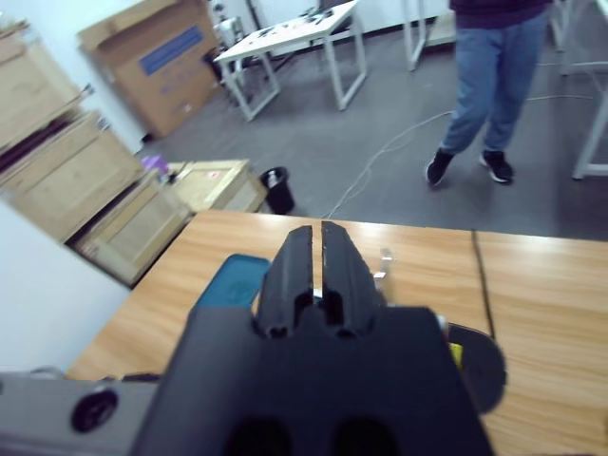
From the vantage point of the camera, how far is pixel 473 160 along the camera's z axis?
1825 millimetres

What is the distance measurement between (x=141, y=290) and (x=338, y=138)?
7.003ft

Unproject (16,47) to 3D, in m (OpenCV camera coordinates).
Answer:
(-0.833, -0.549, 0.736)

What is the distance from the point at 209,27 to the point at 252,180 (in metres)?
4.24

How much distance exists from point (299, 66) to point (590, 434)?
487.9 centimetres

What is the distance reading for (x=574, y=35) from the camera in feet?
6.59

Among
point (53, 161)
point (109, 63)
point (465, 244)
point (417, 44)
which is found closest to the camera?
point (465, 244)

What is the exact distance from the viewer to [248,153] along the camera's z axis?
9.708ft

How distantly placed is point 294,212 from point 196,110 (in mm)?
3456

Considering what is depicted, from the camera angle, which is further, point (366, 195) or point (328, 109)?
point (328, 109)

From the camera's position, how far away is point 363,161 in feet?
7.25

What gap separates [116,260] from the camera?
42.42 inches

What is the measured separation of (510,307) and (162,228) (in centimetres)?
124.2

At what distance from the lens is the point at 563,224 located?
1.34 m

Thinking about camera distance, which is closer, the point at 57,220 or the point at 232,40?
the point at 57,220

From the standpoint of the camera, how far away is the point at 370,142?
2.35 m

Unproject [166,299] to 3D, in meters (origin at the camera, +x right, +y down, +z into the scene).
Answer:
(-0.425, 0.170, 0.825)

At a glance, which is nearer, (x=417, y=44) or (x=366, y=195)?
(x=366, y=195)

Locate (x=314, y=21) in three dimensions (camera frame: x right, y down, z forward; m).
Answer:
(0.028, -2.181, 2.773)

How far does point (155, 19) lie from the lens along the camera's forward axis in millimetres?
3700

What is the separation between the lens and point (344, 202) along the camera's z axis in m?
1.98

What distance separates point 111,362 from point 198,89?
4742mm

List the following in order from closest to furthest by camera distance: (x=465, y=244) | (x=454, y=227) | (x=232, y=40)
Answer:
(x=465, y=244) < (x=454, y=227) < (x=232, y=40)
